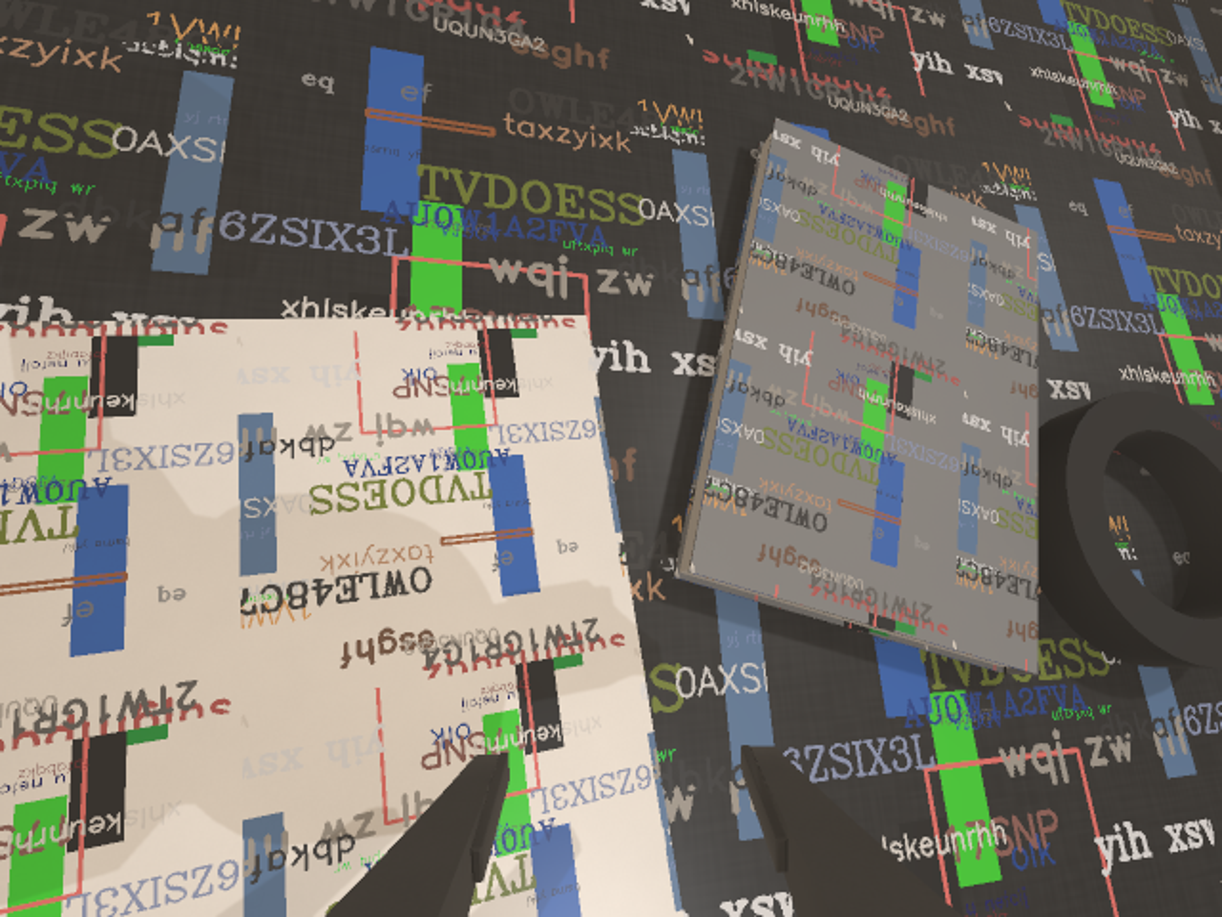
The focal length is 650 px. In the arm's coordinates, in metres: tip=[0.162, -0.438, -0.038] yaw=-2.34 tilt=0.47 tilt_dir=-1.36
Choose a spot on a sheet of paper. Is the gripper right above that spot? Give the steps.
Sheet of paper: pixel (314, 616)
Spot straight below the gripper: (587, 742)
Offset right in the picture: about -0.081 m
Offset up in the picture: about 0.039 m
Picture right, in the arm's axes = (cos(yaw), sin(yaw)) = (cos(-2.34), sin(-2.34)) = (-0.696, -0.718)
Picture up, in the arm's axes = (-sin(yaw), cos(yaw)) = (0.718, -0.696)
Move = offset right * picture right + offset up * picture up = -0.081 * (-0.696, -0.718) + 0.039 * (0.718, -0.696) = (0.084, 0.031) m
New position = tip + move = (0.162, -0.438) + (0.084, 0.031) = (0.246, -0.407) m
Length of the move = sqrt(0.084^2 + 0.031^2) = 0.090 m
Lined up (within 0.02 m)? 0.090 >= 0.02, so no
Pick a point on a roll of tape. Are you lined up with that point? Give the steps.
Roll of tape: pixel (1087, 545)
Spot straight below the gripper: (587, 742)
Offset right in the picture: about 0.186 m
Offset up in the picture: about 0.059 m
Picture right, in the arm's axes = (cos(yaw), sin(yaw)) = (cos(-2.34), sin(-2.34)) = (-0.696, -0.718)
Picture up, in the arm's axes = (-sin(yaw), cos(yaw)) = (0.718, -0.696)
Move = offset right * picture right + offset up * picture up = 0.186 * (-0.696, -0.718) + 0.059 * (0.718, -0.696) = (-0.087, -0.175) m
New position = tip + move = (0.162, -0.438) + (-0.087, -0.175) = (0.075, -0.613) m
Length of the move = sqrt((-0.087)^2 + (-0.175)^2) = 0.195 m
Lined up (within 0.02 m)? 0.195 >= 0.02, so no
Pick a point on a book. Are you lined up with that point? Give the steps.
Book: pixel (875, 411)
Spot straight below the gripper: (587, 742)
Offset right in the picture: about 0.111 m
Offset up in the picture: about 0.110 m
Picture right, in the arm's axes = (cos(yaw), sin(yaw)) = (cos(-2.34), sin(-2.34)) = (-0.696, -0.718)
Picture up, in the arm's axes = (-sin(yaw), cos(yaw)) = (0.718, -0.696)
Move = offset right * picture right + offset up * picture up = 0.111 * (-0.696, -0.718) + 0.110 * (0.718, -0.696) = (0.002, -0.156) m
New position = tip + move = (0.162, -0.438) + (0.002, -0.156) = (0.164, -0.594) m
Length of the move = sqrt(0.002^2 + (-0.156)^2) = 0.156 m
Lined up (within 0.02 m)? 0.156 >= 0.02, so no
